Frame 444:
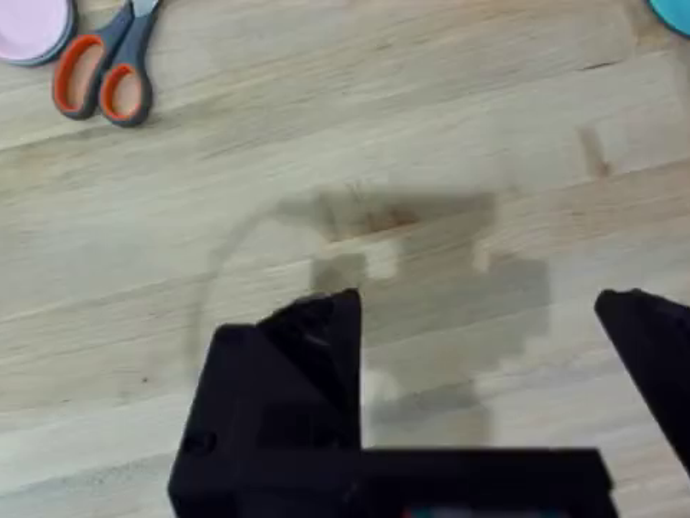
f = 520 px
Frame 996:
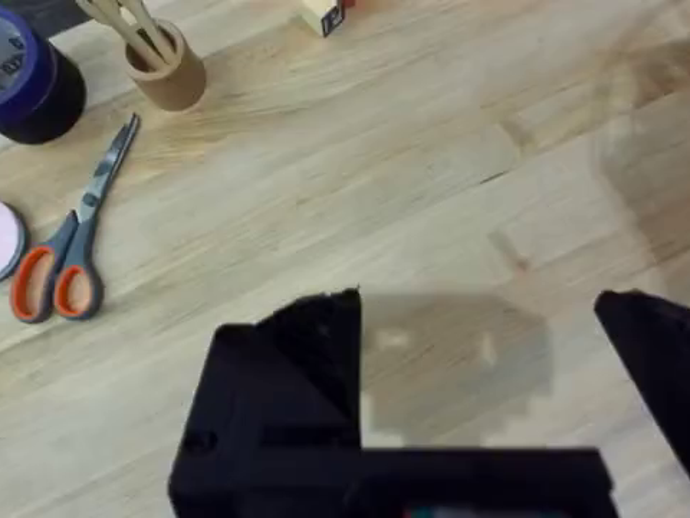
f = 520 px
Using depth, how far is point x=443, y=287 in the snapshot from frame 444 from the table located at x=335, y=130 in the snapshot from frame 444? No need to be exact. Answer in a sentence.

They're about 0.16 metres apart.

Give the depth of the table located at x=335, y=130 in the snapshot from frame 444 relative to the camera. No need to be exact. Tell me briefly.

Depth: 0.43 metres.

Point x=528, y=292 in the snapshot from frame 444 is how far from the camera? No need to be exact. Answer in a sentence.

I'd say 0.43 metres.

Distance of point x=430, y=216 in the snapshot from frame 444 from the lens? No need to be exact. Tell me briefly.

Somewhere near 0.43 metres.

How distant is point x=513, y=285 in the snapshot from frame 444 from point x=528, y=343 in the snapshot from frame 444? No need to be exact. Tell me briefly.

About 0.05 metres apart.

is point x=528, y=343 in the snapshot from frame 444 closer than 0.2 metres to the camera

No

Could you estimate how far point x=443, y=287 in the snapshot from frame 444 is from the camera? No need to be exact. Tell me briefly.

Close to 0.43 metres.

